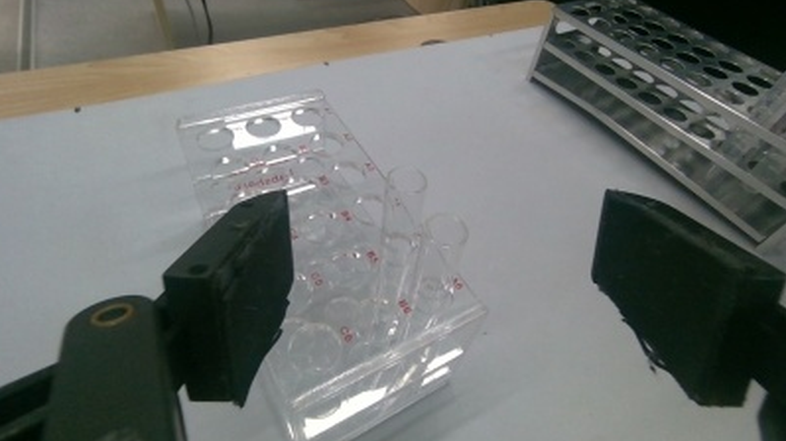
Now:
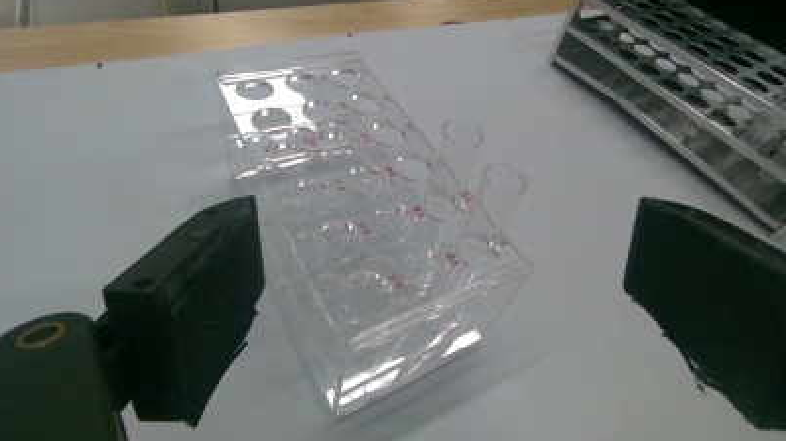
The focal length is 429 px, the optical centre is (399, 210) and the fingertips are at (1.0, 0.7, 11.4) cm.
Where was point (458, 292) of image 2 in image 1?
[407, 343]
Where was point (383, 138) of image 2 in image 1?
[343, 180]
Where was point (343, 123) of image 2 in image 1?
[303, 166]
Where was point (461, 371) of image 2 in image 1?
[432, 409]
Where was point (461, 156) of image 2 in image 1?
[410, 202]
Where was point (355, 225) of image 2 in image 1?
[308, 276]
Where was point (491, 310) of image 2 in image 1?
[454, 350]
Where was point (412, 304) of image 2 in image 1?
[363, 355]
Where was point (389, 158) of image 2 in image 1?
[346, 201]
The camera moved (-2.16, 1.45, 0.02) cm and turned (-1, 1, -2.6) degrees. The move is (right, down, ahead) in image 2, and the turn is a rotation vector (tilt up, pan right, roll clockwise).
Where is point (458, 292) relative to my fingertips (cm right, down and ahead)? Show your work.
Match in image 1: (407, 343)
Lens distortion: small
Without the rotation = (407, 343) rotated by (1, -1, 2.6) degrees = (394, 335)
Shift in x = 394 - 458 = -64 px
Pixels from centre = 394 - 399 = -5 px
Depth = (focal length * move right - pixels from centre * move ahead) / shift = (429 * (-2.16) - (-5) * 0.02) / (-64) = (-926.64 - (-0.1)) / (-64) = -926.54 / (-64) = 14.5 cm
Right of the camera = (x - centre x) * depth / focal length = (458 - 399) * 14.5 / 429 = 2.0 cm
Down from the camera = (y - centre y) * depth / focal length = (292 - 210) * 14.5 / 429 = 2.8 cm
From the fingertips = (right, down, depth) - fingertips = (2.0, 2.8, 14.5) - (1.0, 0.7, 11.4) = (1.0, 2.1, 3.1) cm
Between the fingers? no
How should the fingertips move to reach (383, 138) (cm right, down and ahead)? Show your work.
Match in image 1: (343, 180)
Lens distortion: small
Without the rotation = (343, 180) rotated by (1, -1, 2.6) degrees = (337, 170)
Shift in x = 337 - 383 = -46 px
Pixels from centre = 337 - 399 = -62 px
Depth = (focal length * move right - pixels from centre * move ahead) / shift = (429 * (-2.16) - (-62) * 0.02) / (-46) = (-926.64 - (-1.24)) / (-46) = -925.4 / (-46) = 20.1 cm
Right of the camera = (x - centre x) * depth / focal length = (383 - 399) * 20.1 / 429 = -0.7 cm
Down from the camera = (y - centre y) * depth / focal length = (138 - 210) * 20.1 / 429 = -3.4 cm
From the fingertips = (right, down, depth) - fingertips = (-0.7, -3.4, 20.1) - (1.0, 0.7, 11.4) = (-1.7, -4.1, 8.7) cm
Between the fingers? no
